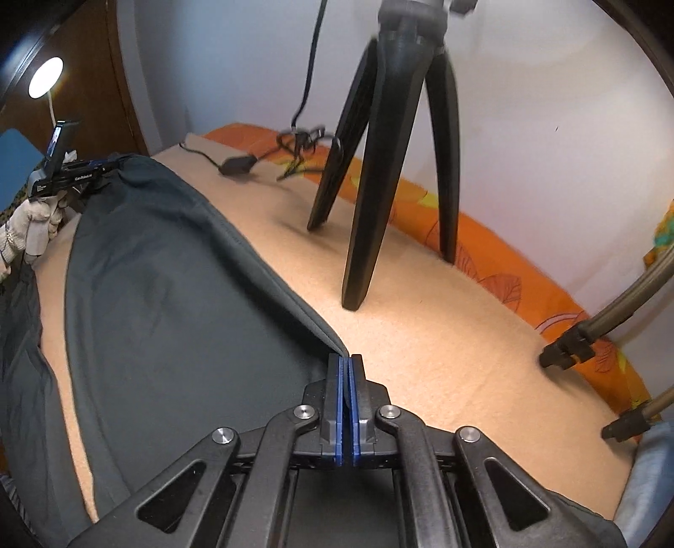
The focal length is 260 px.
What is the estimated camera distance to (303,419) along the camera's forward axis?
0.240 ft

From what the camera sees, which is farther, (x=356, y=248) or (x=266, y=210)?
(x=266, y=210)

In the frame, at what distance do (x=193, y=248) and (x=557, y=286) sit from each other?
0.33 m

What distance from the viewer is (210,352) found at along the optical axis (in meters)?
0.14

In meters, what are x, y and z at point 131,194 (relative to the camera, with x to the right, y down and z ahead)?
(-0.270, -0.123, 0.243)

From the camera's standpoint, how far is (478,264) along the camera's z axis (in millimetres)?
186

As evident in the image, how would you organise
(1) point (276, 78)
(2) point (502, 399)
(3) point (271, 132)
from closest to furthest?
(2) point (502, 399) < (1) point (276, 78) < (3) point (271, 132)

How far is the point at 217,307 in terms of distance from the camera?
16.3 cm

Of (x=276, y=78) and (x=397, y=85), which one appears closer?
(x=397, y=85)

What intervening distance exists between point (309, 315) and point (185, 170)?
28.9 centimetres

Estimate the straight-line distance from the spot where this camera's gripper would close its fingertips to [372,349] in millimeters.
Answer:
24

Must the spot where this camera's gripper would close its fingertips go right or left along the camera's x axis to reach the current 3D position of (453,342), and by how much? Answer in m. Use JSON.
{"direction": "right", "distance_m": 0.070}

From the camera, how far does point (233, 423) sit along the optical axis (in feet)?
0.40

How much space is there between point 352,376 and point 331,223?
0.14m

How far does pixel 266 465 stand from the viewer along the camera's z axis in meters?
0.05

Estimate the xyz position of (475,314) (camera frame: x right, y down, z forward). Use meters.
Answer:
(0.093, 0.018, 0.158)

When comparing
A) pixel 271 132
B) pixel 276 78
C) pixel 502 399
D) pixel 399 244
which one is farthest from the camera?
pixel 271 132

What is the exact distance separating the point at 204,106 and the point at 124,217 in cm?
46.9

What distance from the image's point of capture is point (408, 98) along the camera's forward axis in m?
0.08

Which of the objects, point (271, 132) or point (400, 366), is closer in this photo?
point (400, 366)

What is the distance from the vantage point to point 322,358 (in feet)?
0.46

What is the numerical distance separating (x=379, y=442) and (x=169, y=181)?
0.32m

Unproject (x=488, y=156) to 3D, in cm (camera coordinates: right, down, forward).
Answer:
(12.4, -10.9, 16.8)

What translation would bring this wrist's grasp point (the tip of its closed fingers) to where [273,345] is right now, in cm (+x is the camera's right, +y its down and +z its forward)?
(-4.0, -0.2, 1.9)

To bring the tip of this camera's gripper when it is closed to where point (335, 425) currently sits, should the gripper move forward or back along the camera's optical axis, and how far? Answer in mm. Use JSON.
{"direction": "back", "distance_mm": 57}

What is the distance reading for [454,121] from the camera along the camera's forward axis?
0.327ft

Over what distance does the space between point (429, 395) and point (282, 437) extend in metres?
0.09
